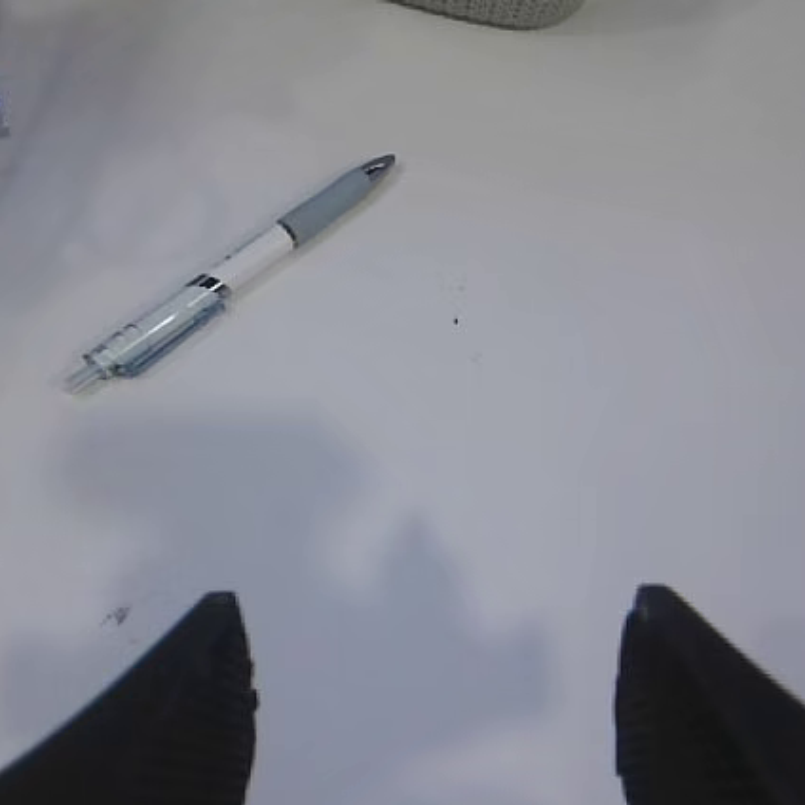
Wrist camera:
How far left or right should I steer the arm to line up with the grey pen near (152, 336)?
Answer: 0.090 m to the left.
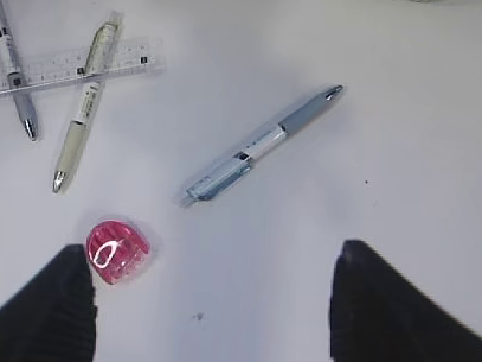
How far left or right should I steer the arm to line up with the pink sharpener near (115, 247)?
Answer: 0.061 m to the left.
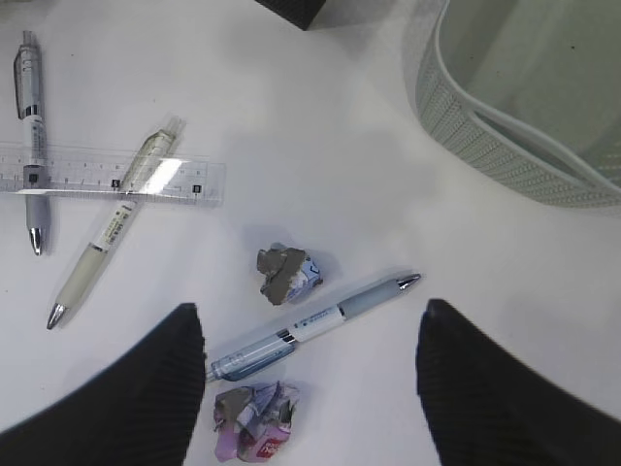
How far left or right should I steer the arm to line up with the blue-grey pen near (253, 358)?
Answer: 0.030 m to the left.
